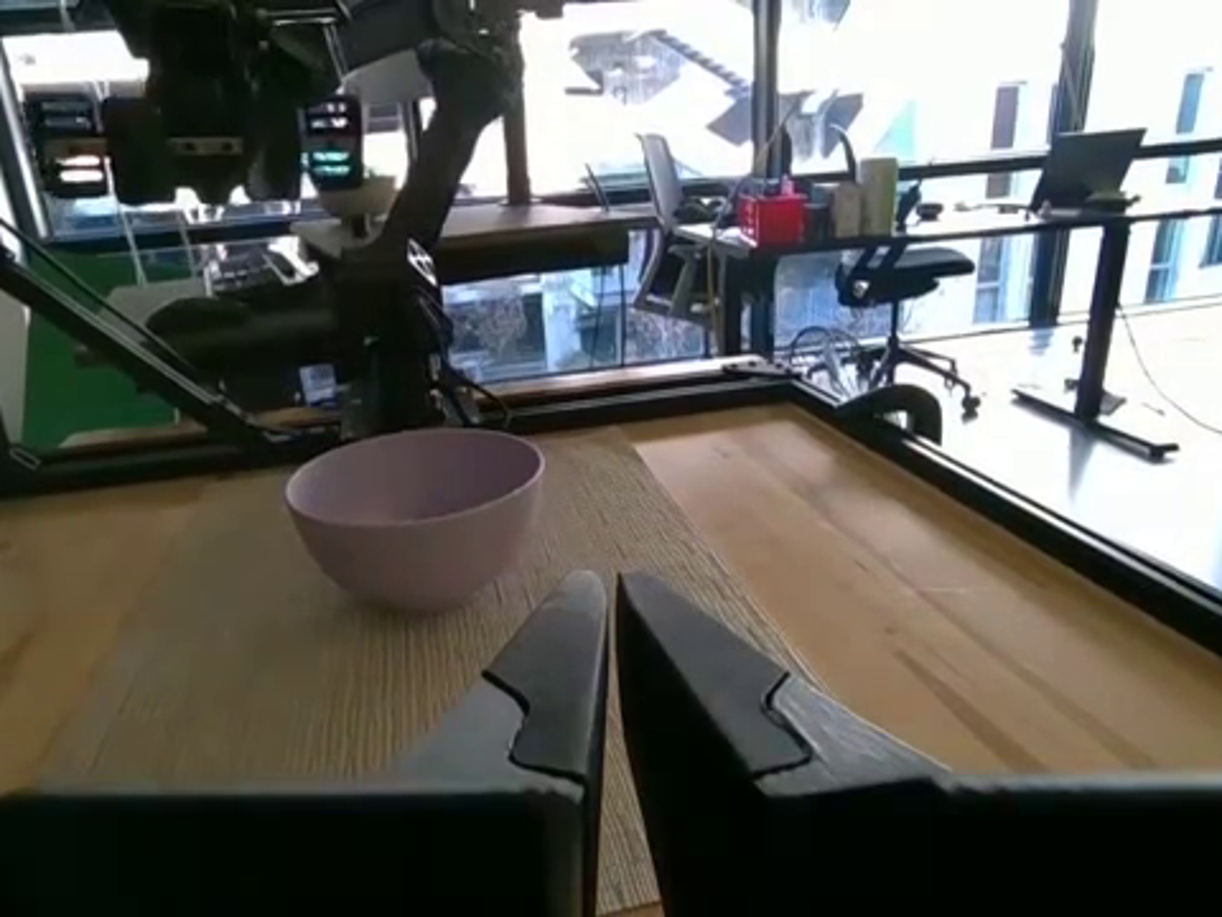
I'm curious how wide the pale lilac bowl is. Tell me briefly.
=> About 12.9 cm.
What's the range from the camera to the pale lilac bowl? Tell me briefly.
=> 42.6 cm, roughly.
